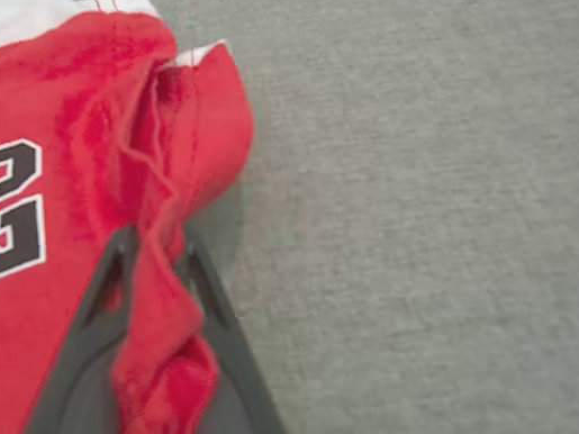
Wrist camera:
Give me the depth of the point at x=563, y=313. Use m. Round it. 0.14 m.
Which is further into the scene, the point at x=400, y=278 or the point at x=16, y=204? The point at x=400, y=278.
How far would I have to move to get from the point at x=406, y=72 to the point at x=139, y=50 in a straight line? Use m. Round it. 0.09 m.
Of the point at x=406, y=72 and the point at x=261, y=295, which lies nearer to the camera? The point at x=261, y=295.
